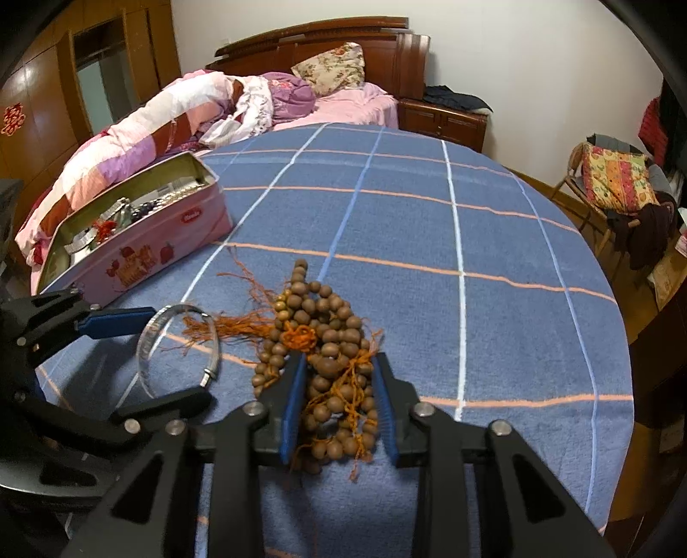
Can you tell how far pixel (320,88) is from the camera, in millimetres? 1198 millimeters.
How far is pixel (190,295) from where the picture was taken, in millimetres? 169 millimeters.
distance from camera to pixel (515,299), in millimetres? 146 millimeters.
Check: pixel (542,165) nearer than 700 millimeters to camera? True or false? False.
